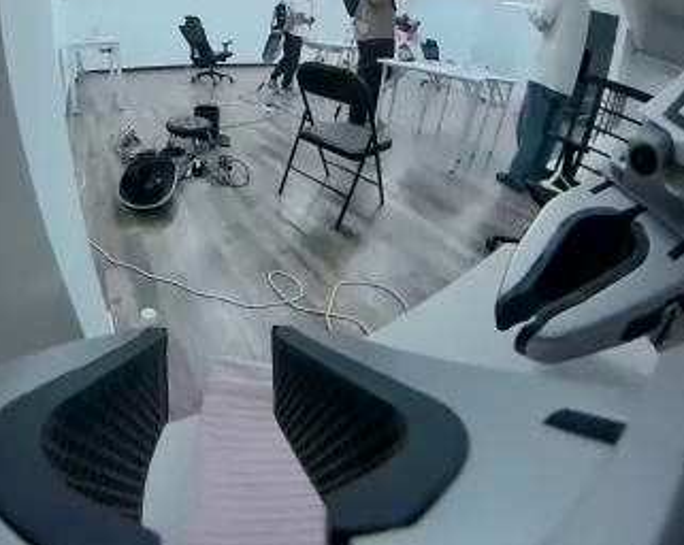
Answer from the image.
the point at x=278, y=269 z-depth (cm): 135.0
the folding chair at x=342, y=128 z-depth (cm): 165.6
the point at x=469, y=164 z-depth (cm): 271.4
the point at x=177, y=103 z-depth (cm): 278.2
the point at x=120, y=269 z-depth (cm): 109.8
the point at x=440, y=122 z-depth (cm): 342.9
